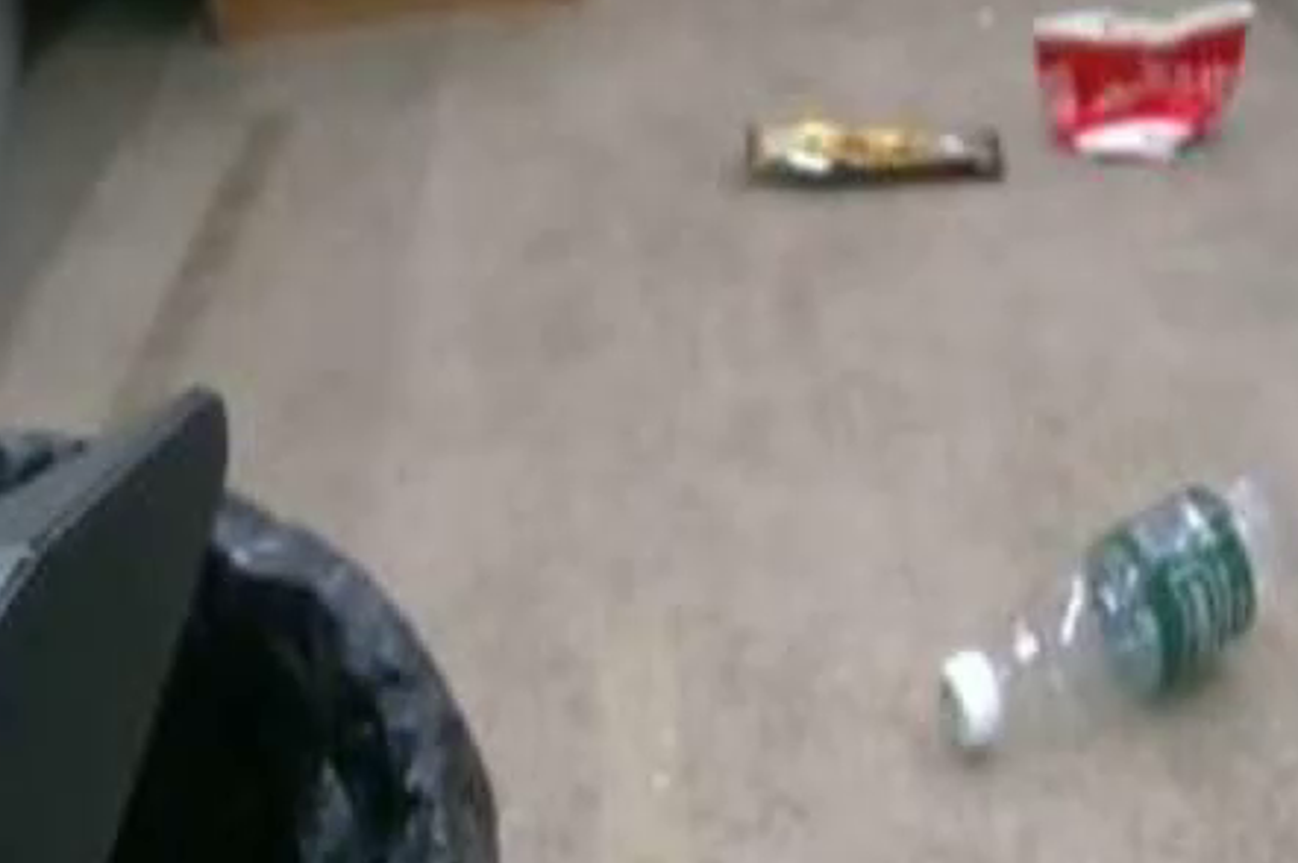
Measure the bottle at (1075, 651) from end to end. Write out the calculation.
Actual span ≈ 16.9 cm
Edge pixels: (947, 732), (1270, 530)
Span in pixels = √((1270 − 947)² + (732 − 530)²) = 381 px
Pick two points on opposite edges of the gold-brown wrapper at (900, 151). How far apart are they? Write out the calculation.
Actual span ≈ 20.1 cm
Edge pixels: (747, 151), (999, 151)
Span in pixels = 999 − 747 = 252 px
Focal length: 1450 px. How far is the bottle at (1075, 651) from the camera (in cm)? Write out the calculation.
Distance from the camera = focal length × actual span / span in pixels = 1450 × 16.9 / 381 = 64.3 cm
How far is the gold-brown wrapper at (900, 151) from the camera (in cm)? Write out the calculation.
Distance from the camera = focal length × actual span / span in pixels = 1450 × 20.1 / 252 = 115.7 cm
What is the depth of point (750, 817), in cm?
65.3
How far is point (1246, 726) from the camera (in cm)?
66.6
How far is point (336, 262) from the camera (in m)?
1.13
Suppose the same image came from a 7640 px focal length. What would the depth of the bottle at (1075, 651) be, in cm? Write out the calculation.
Distance from the camera = focal length × actual span / span in pixels = 7640 × 16.9 / 381 = 338.9 cm
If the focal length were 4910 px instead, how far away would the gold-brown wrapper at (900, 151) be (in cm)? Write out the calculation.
Distance from the camera = focal length × actual span / span in pixels = 4910 × 20.1 / 252 = 391.6 cm
